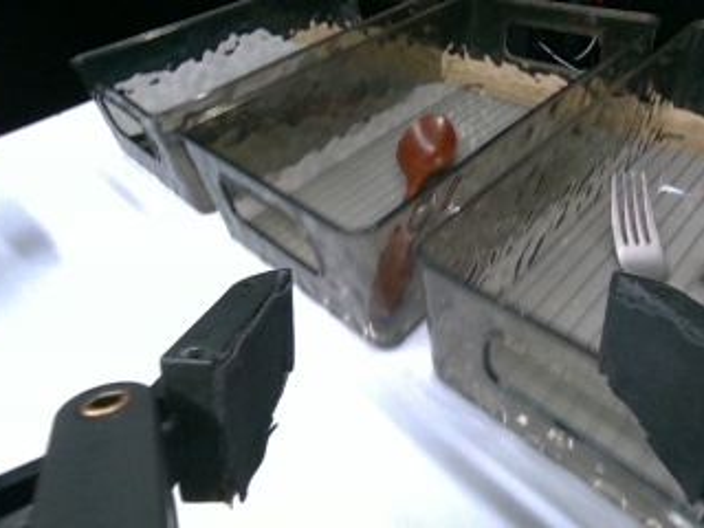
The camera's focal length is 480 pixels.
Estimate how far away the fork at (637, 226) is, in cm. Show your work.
True size ≈ 2.5 cm
Edges: (611, 233), (654, 223)
Apparent size = √((654 − 611)² + (233 − 223)²) = 44 px
Depth = focal length × true size / apparent size = 480 × 2.5 / 44 = 27.3 cm
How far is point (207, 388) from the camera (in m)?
0.064
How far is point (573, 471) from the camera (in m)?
0.177
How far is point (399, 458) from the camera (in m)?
0.192
